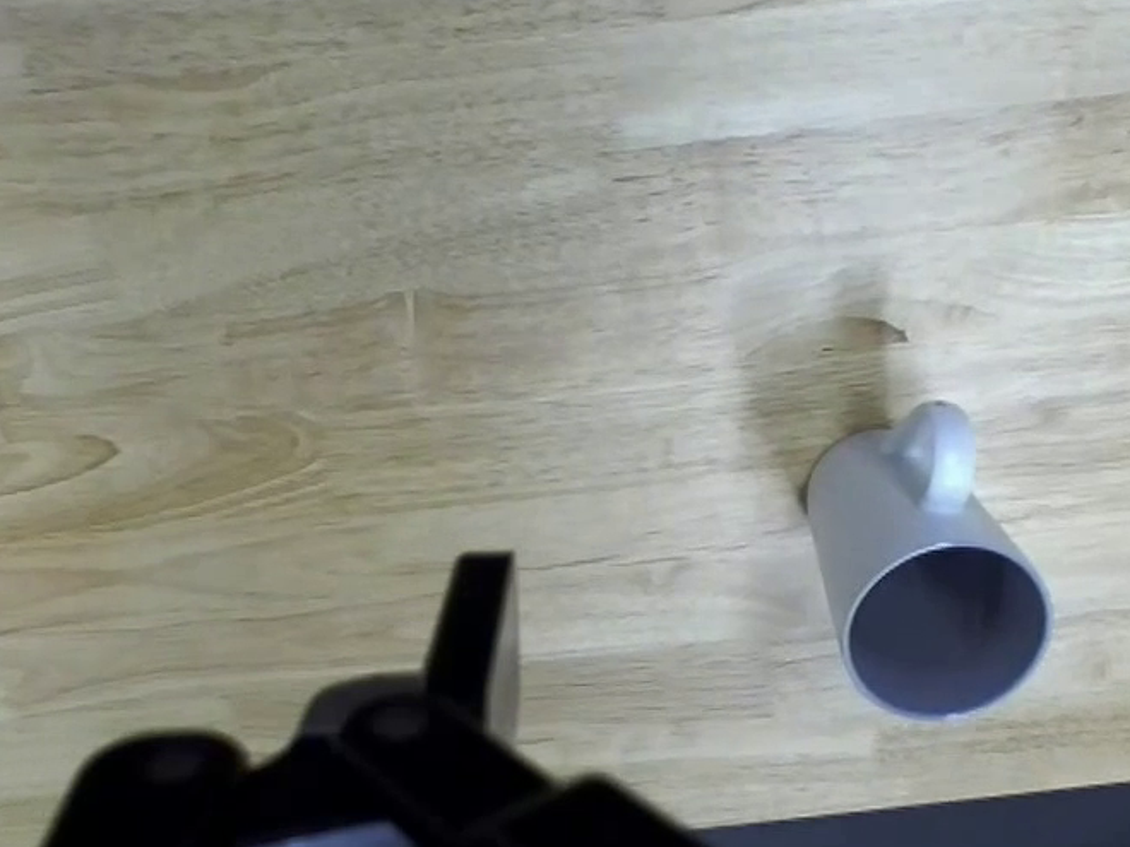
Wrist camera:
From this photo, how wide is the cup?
Around 0.074 metres
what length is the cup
Around 0.137 metres
